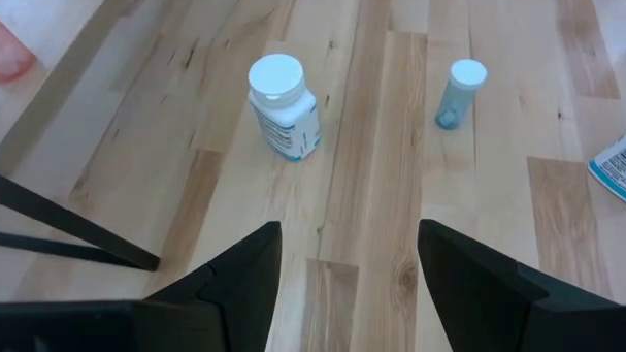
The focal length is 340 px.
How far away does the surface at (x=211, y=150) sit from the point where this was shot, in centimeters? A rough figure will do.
The depth is 31 cm.

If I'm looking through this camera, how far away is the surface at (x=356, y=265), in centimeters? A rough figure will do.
25 cm or so.

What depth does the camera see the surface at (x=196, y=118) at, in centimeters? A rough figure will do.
That's 33 cm.

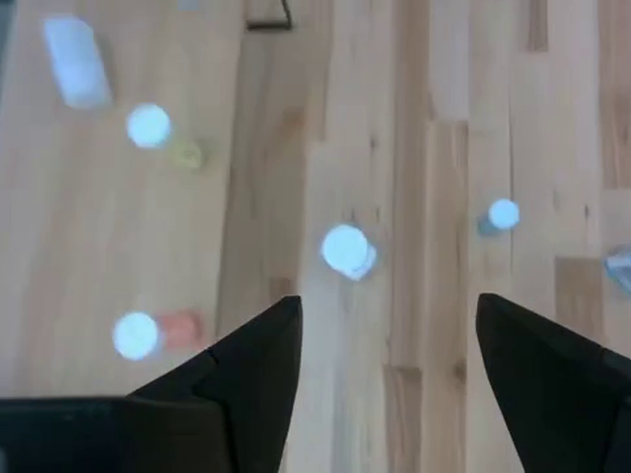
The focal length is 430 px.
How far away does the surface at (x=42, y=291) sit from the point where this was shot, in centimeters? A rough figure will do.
The depth is 33 cm.

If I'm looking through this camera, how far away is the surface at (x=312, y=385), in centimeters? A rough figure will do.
43 cm or so.

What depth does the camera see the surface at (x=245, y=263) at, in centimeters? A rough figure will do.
That's 46 cm.

